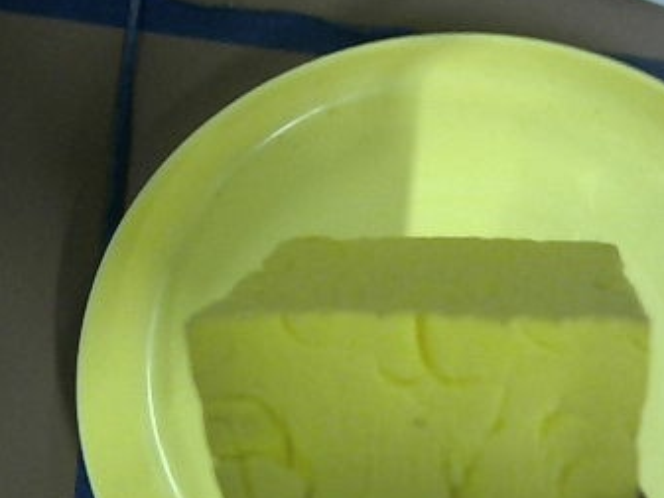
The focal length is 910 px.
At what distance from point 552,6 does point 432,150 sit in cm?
4.7

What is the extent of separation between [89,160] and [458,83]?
3.92 inches

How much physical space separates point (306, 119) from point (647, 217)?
91 millimetres

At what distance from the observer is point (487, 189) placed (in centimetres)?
23.3

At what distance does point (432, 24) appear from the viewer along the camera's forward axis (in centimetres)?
22.6

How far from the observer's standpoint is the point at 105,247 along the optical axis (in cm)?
25.0

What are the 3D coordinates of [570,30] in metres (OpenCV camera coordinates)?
(0.060, -0.055, 0.224)

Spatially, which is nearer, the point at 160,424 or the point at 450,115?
the point at 450,115

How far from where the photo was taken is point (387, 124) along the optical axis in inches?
9.06

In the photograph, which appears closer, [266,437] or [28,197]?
[266,437]

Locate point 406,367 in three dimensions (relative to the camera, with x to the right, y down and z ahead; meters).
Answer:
(0.009, 0.014, 0.113)

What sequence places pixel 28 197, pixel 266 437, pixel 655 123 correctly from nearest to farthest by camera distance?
pixel 266 437 < pixel 655 123 < pixel 28 197

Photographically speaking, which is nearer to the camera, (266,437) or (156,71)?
(266,437)

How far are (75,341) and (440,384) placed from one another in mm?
168

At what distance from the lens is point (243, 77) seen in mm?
234

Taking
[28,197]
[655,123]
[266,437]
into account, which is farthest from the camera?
[28,197]

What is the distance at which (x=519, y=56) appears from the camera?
0.22m

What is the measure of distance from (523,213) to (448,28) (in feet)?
0.17

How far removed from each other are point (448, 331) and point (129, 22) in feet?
0.51

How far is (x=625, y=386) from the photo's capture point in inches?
4.38

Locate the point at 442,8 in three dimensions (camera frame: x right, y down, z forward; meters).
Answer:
(0.028, -0.060, 0.224)

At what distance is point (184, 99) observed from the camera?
23.7 cm

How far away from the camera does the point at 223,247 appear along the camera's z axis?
24.3 cm
